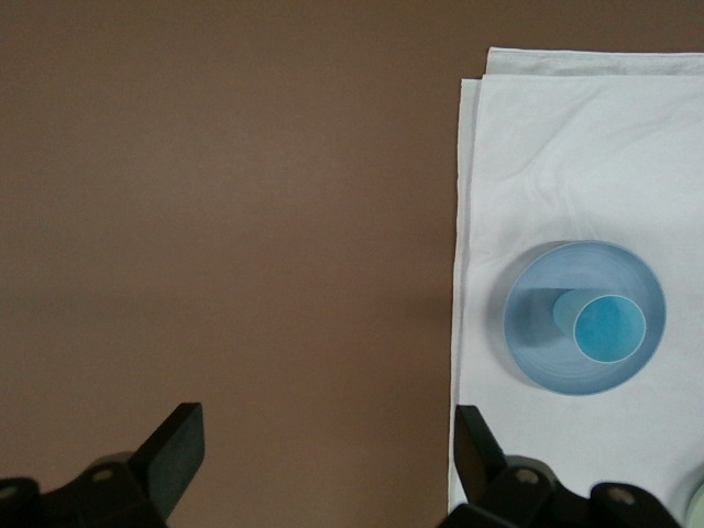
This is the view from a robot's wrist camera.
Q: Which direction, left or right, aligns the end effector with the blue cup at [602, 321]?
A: The blue cup at [602, 321] is positioned to the gripper's right.
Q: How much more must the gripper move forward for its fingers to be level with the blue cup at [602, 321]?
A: The approach depth from the fingertips to the blue cup at [602, 321] is about 327mm.
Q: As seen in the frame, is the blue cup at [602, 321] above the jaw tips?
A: Yes.
